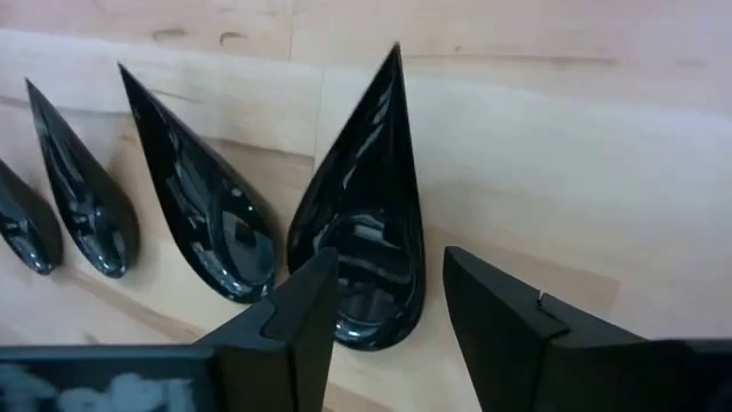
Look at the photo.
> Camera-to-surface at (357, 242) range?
11.3 centimetres
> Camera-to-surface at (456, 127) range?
10.7 centimetres
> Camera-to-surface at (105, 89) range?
18.0 centimetres
